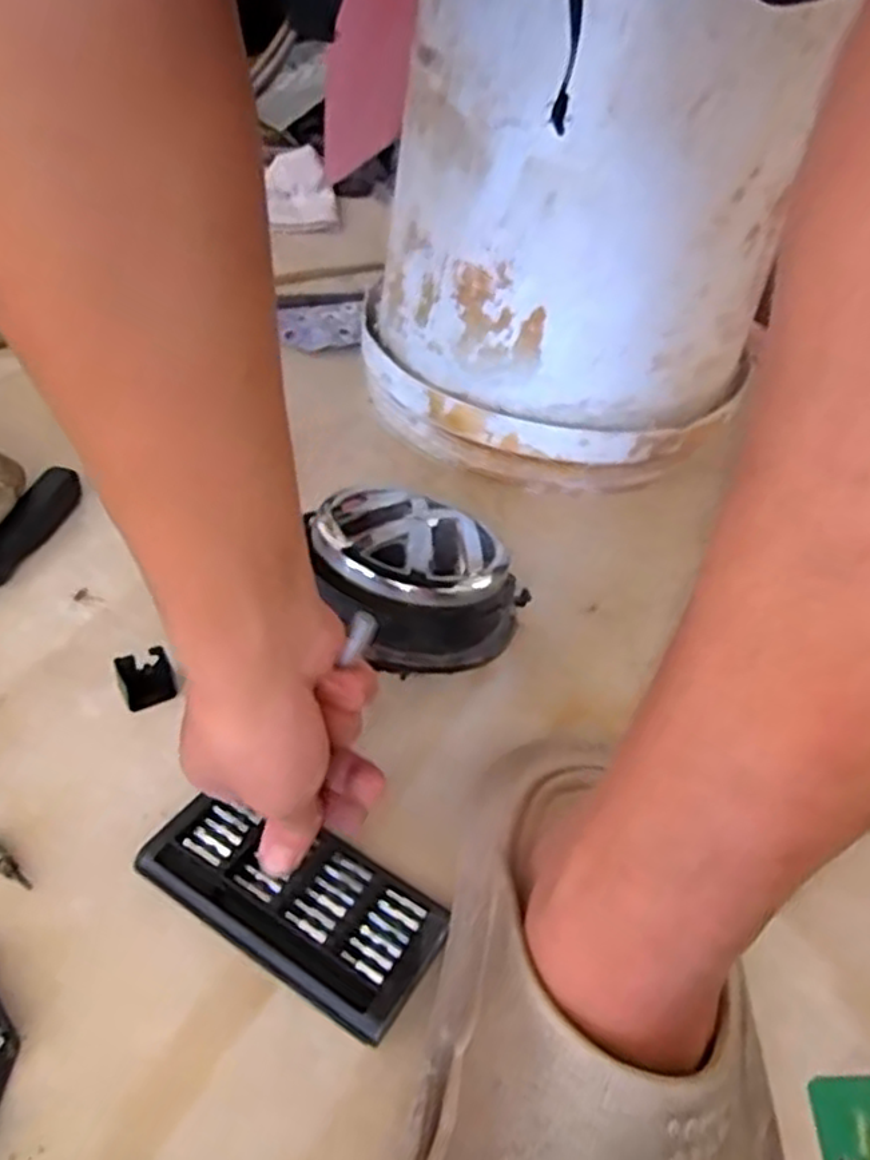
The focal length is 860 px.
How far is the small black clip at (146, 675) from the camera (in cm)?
44.6
